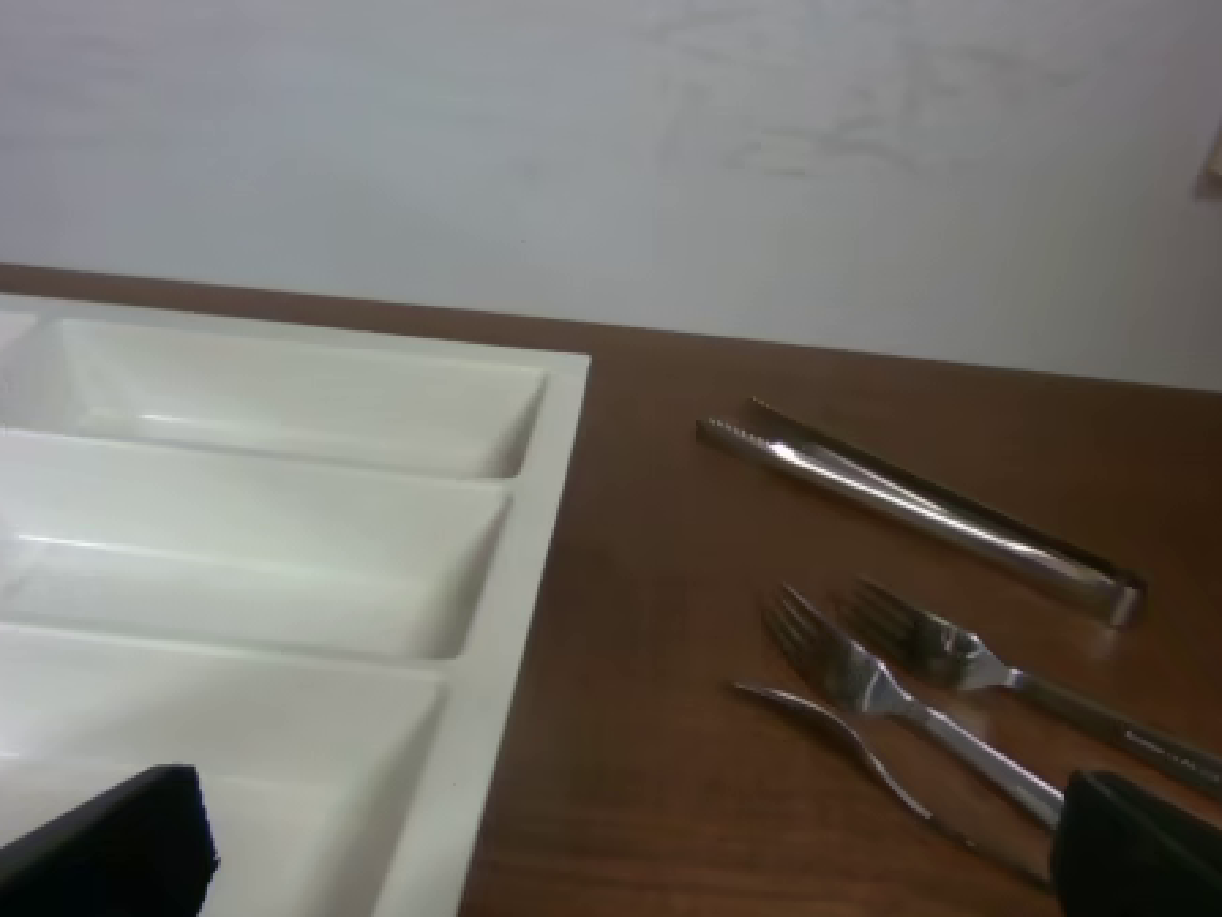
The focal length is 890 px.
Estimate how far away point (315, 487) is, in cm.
34.4
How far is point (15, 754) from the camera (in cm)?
27.2
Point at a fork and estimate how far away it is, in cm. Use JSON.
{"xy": [942, 653], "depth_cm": 34.3}
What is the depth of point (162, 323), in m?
0.433
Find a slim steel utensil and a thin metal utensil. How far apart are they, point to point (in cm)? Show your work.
Slim steel utensil: pixel (797, 448), depth ≈ 47.3 cm
Thin metal utensil: pixel (784, 700), depth ≈ 32.5 cm
Difference in the image plane ≈ 10.4 cm
Depth difference = 47.3 - 32.5 = 14.8 cm
Straight-line distance = √(difference in the image plane² + depth difference²) = √(10.4² + 14.8²) = 18.1 cm
